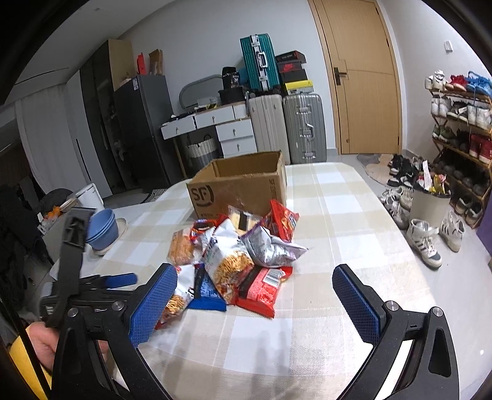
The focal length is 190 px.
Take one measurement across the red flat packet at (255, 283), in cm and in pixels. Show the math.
Real span: about 5.0 cm
Endpoints: (243, 279), (278, 292)
Apparent span = sqrt((278 - 243)^2 + (292 - 279)^2) = 37 px
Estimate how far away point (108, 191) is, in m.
2.42
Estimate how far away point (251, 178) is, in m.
0.35
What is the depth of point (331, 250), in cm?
29.2
